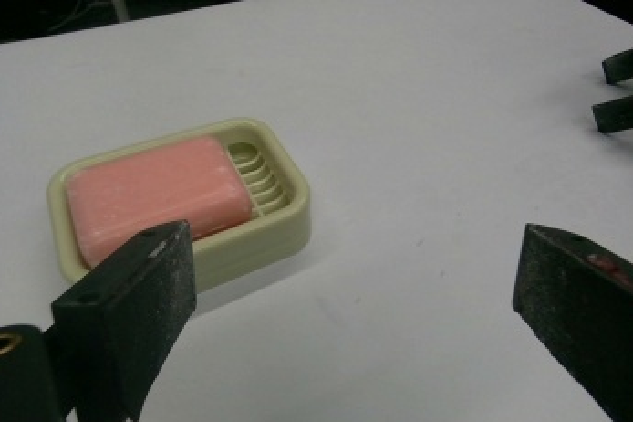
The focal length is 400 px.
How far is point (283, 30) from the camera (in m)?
0.37
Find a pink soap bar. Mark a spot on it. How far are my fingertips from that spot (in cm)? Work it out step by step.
Where the fingertips would meet: at (349, 245), depth ≈ 11.4 cm
Pink soap bar: at (172, 183), depth ≈ 18.7 cm
Forward = object depth - fingertip depth = 18.7 - 11.4 = 7.3 cm
Right of the fingertips ≈ -7.7 cm
Down from the fingertips ≈ -2.4 cm
Straight-line distance = √(forward² + right² + down²) = √(7.3² + (-7.7)² + (-2.4)²) = 10.9 cm
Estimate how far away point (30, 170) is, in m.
0.25
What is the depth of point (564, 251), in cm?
7.7
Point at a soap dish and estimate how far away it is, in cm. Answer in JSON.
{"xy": [269, 238], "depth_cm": 20.0}
